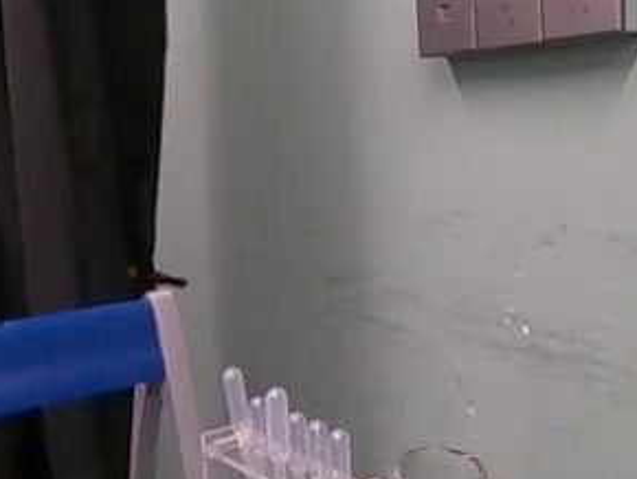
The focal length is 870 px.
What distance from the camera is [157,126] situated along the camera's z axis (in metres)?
1.265

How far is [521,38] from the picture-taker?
30.82 inches

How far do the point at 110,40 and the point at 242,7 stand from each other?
206 millimetres

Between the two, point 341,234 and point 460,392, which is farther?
point 341,234

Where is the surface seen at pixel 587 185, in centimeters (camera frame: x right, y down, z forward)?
(25.0, -5.0, 78.7)

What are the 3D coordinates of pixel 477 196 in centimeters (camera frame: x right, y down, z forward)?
(16.9, -4.5, 90.4)

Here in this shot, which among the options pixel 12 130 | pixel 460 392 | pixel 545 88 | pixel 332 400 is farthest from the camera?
pixel 332 400

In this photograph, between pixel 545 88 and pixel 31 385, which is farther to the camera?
pixel 545 88

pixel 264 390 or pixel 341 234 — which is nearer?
pixel 341 234

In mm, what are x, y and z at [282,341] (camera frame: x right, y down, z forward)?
(-51, 149, 1271)

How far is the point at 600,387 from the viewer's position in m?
0.796

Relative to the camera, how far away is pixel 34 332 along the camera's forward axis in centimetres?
67.4

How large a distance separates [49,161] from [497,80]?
0.491 meters

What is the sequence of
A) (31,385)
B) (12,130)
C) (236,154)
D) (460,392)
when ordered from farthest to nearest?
(236,154), (12,130), (460,392), (31,385)

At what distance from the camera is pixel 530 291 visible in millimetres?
858

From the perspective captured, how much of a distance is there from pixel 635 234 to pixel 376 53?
1.328ft

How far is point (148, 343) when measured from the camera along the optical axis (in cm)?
72.7

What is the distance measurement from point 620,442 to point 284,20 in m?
0.700

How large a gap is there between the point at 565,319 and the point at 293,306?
491 millimetres

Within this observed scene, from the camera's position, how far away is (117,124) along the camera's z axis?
120.3 cm

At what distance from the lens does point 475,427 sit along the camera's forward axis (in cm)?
94.6

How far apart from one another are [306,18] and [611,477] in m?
0.676

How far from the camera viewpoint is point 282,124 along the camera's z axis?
3.957 feet
